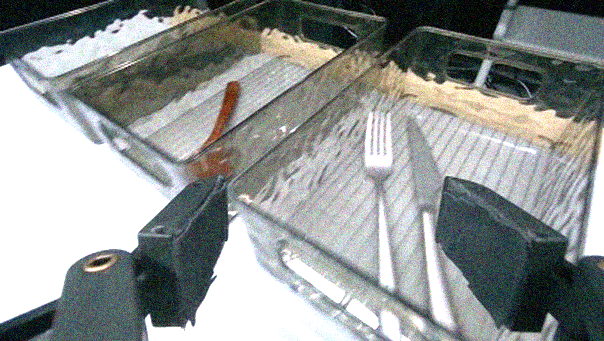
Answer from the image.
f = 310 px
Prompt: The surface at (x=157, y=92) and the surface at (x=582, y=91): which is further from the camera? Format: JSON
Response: {"result": "surface at (x=157, y=92)"}

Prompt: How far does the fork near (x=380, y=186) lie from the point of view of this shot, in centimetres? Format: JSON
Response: {"result_cm": 25.6}

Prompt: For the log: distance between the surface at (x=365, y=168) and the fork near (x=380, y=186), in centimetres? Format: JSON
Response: {"result_cm": 2.4}

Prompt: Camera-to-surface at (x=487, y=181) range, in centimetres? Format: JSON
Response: {"result_cm": 25.6}

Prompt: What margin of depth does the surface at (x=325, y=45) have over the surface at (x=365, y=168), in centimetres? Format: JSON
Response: {"result_cm": 10.7}

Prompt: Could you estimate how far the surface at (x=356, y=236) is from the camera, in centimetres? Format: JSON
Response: {"result_cm": 22.6}

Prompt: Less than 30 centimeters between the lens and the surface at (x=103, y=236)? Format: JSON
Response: {"result": true}

